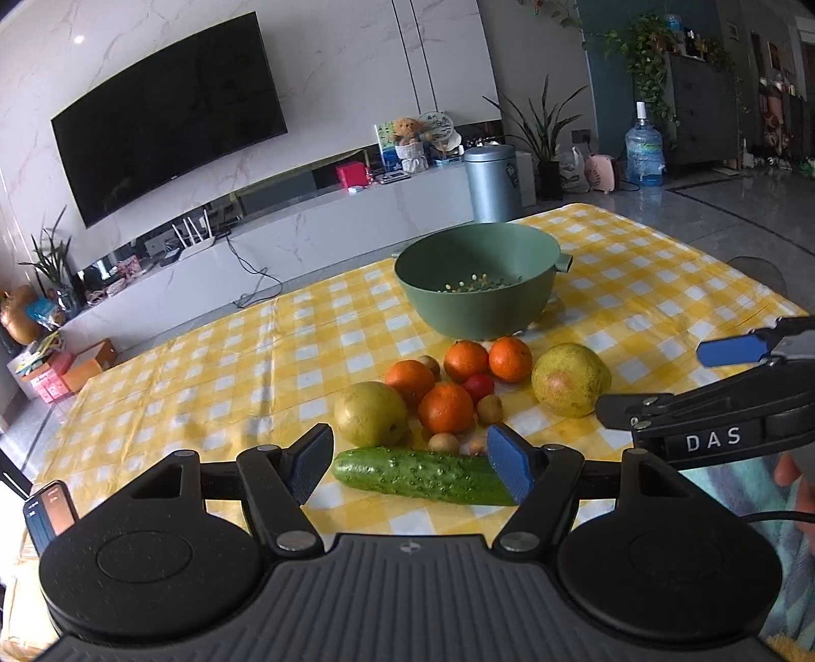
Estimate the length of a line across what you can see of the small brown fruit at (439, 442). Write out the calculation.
Real span ≈ 2.5 cm
Endpoints: (428, 441), (459, 444)
Span in the image = sqrt((459 - 428)^2 + (444 - 441)^2) = 31 px
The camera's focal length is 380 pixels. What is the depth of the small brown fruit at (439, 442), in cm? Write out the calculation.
Depth = focal length * real span / span in the image = 380 * 2.5 / 31 = 30.6 cm
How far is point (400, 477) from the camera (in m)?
0.266
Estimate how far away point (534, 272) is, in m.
0.479
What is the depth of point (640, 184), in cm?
207.7
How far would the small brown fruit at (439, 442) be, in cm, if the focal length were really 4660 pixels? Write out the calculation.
Depth = focal length * real span / span in the image = 4660 * 2.5 / 31 = 375.8 cm
